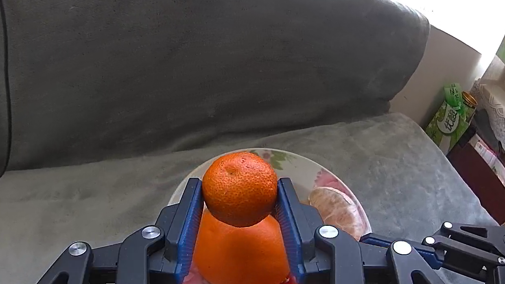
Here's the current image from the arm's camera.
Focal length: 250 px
Planning a pinch grasp: is the tangerine narrower than the 70 mm finger gap? Yes
How much distance separates the camera from the tangerine? (Unit: millimetres) Just the number. 105
